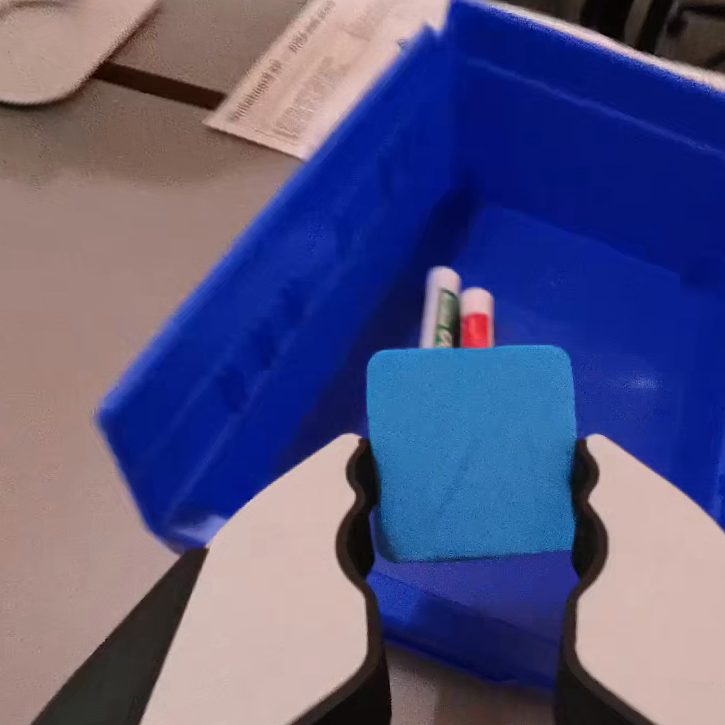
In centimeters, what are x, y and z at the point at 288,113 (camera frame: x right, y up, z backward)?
(-4.1, 15.9, -44.0)

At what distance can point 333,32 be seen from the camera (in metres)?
0.500

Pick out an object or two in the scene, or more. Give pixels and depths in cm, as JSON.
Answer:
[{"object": "green marker", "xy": [440, 311], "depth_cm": 30.7}, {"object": "printed paper sheet", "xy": [309, 71], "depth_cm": 46.9}, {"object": "light-blue eraser", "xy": [469, 453], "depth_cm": 12.7}]

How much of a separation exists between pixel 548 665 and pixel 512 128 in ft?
0.975

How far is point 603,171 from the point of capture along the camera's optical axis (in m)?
0.337

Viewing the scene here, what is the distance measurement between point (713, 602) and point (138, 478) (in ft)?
0.567

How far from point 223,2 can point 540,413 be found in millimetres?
492

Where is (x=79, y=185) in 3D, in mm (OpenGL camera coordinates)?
(-154, 93, -392)

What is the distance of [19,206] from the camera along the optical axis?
0.380m

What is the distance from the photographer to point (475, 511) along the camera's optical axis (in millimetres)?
122

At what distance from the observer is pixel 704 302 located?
33.6 cm

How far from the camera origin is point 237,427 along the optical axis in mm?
236

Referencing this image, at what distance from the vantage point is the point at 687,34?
2.075 meters

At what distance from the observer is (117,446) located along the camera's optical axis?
18.3 centimetres
